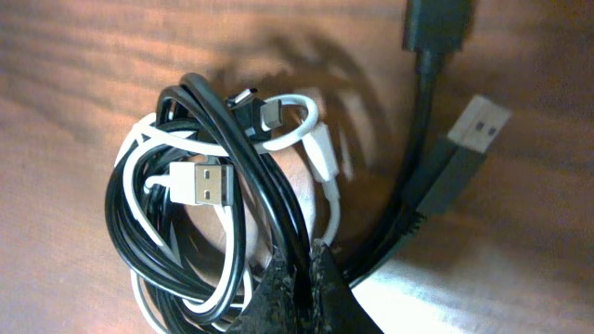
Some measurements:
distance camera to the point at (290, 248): 8.3 cm
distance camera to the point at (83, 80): 14.4 cm
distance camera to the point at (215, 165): 9.1 cm
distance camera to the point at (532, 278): 8.4 cm
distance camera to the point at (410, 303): 9.7 cm
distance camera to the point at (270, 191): 8.2 cm
